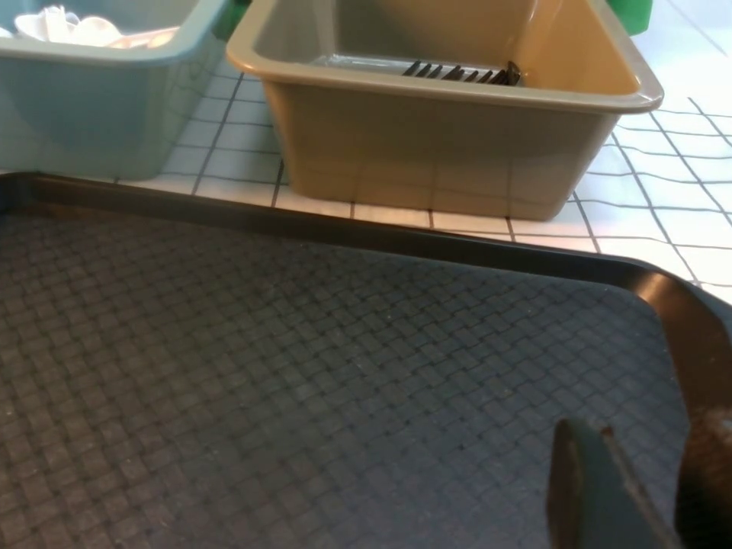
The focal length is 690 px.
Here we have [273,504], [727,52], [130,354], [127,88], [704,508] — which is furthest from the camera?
[727,52]

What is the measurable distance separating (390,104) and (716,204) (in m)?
0.239

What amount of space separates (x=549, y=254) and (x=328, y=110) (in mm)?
145

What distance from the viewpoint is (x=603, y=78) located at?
0.432 m

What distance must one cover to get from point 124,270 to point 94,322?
0.041 m

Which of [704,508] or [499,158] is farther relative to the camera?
[499,158]

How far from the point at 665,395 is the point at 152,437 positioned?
22.7cm

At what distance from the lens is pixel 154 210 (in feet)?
1.322

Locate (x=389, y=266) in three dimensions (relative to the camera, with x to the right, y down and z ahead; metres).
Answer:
(0.013, -0.004, 0.381)

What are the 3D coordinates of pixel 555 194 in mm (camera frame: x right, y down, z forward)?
(115, -48, 416)

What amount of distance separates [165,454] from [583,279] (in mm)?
236

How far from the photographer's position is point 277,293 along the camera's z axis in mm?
357

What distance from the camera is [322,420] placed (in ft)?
0.962

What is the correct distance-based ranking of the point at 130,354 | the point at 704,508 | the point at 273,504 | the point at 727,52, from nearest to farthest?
the point at 704,508 < the point at 273,504 < the point at 130,354 < the point at 727,52

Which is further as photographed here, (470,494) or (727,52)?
(727,52)

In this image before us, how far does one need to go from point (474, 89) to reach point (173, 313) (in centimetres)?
18.8

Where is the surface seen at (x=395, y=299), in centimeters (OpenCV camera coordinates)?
(1.5, 1.3, 36.0)

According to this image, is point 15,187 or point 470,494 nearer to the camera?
point 470,494

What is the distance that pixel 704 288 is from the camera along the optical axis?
0.384 m

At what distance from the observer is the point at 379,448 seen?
0.283 metres

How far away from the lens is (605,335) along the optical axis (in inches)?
13.61

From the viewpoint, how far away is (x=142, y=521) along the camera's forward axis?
0.253m

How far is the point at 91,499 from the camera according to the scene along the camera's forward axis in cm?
25.8
